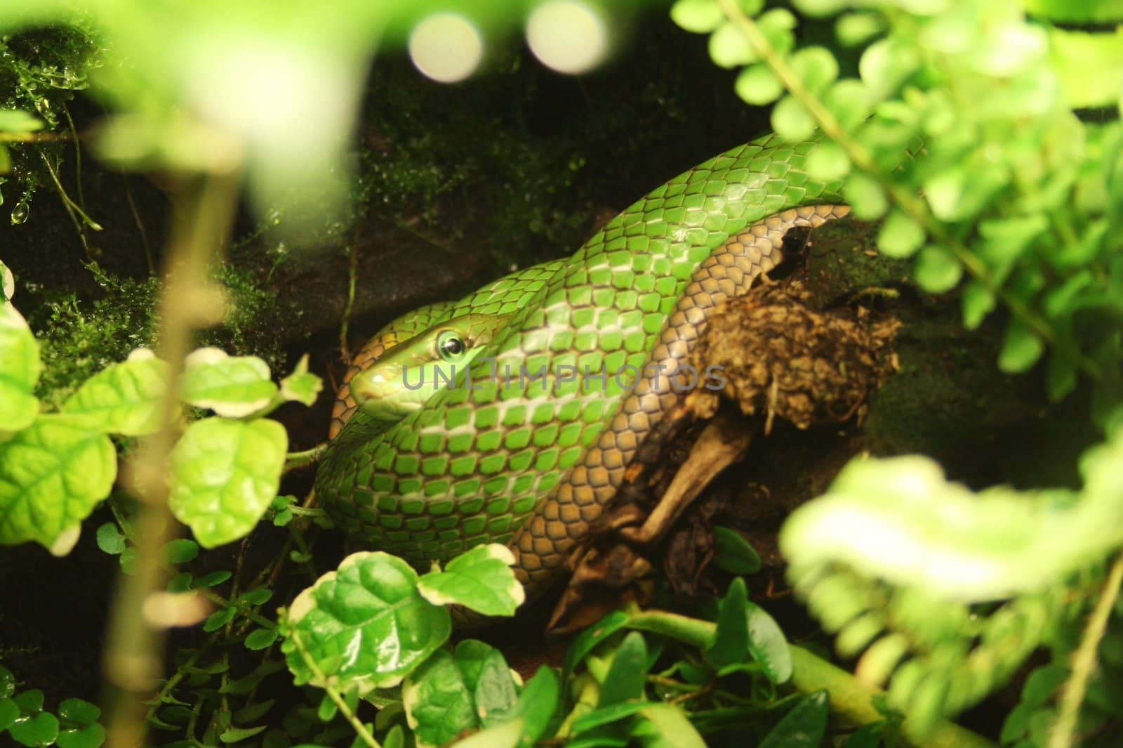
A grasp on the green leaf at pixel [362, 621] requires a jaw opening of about 0.028 m.
